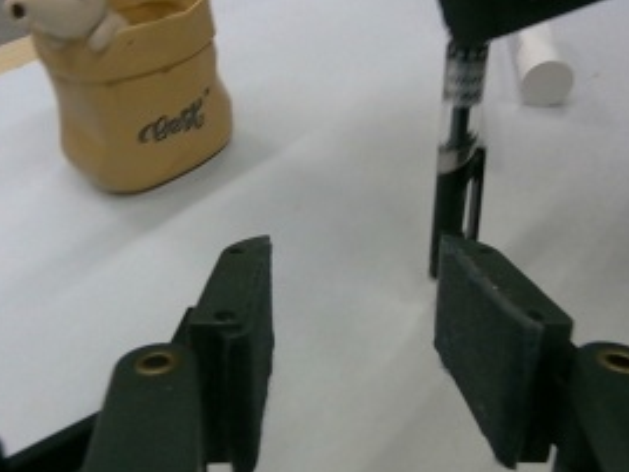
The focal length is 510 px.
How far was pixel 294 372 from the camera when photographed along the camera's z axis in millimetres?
180

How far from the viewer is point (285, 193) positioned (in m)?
0.24

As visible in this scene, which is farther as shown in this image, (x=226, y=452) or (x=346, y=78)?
(x=346, y=78)

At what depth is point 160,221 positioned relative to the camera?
9.24 inches

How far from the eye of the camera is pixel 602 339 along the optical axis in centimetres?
18.3

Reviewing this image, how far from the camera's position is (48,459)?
2.41 inches

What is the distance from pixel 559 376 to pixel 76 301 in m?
0.19

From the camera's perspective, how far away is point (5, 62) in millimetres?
393

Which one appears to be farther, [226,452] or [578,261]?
[578,261]

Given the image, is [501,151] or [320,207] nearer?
[320,207]

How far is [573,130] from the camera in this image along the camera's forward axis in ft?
0.88

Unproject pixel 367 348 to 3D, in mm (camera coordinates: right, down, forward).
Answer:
(19, 41, 185)

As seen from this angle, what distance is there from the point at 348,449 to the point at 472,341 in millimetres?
92

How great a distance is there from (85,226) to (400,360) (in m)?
0.15

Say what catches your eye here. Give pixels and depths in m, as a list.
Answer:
- tan bear pot (137,71): 0.206 m

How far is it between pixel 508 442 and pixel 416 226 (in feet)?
0.52

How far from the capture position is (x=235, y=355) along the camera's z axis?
0.227ft

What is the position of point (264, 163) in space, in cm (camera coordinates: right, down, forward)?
(-2.6, -3.7, 26.1)
